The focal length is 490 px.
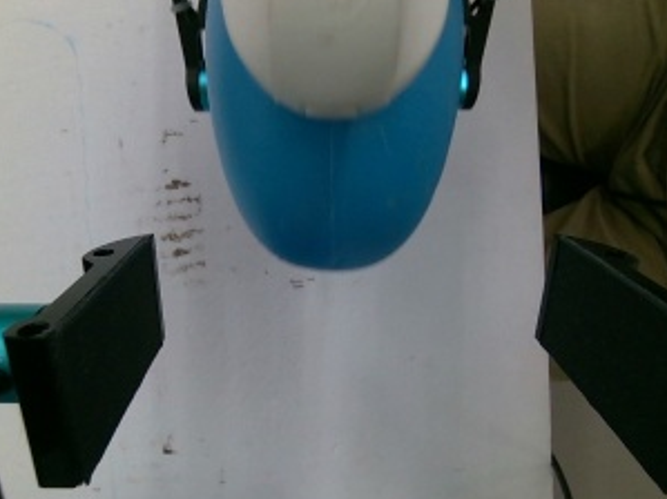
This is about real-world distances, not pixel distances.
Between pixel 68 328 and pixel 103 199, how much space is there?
0.278m

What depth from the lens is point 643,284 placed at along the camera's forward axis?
0.266 feet

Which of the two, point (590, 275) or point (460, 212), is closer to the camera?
point (590, 275)

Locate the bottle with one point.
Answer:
[333, 174]

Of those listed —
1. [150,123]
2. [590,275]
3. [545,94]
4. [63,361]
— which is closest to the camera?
[63,361]

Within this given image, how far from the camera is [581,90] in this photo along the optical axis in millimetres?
461

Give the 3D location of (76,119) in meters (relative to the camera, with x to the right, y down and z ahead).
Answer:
(-0.172, -0.088, 0.315)

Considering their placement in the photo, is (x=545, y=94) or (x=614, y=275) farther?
(x=545, y=94)

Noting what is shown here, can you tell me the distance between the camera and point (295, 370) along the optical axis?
323 millimetres

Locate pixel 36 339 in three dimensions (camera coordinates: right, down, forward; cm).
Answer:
(-4.1, 1.2, 6.5)

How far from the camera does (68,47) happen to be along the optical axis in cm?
31.3

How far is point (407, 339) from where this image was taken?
1.061 feet

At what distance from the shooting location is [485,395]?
32.6cm

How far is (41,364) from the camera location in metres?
0.065

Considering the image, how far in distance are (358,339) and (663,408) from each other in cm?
25.3

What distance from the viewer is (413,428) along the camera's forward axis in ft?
1.068

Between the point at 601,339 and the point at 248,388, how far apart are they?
10.53 inches

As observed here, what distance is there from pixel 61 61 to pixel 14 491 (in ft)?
0.976
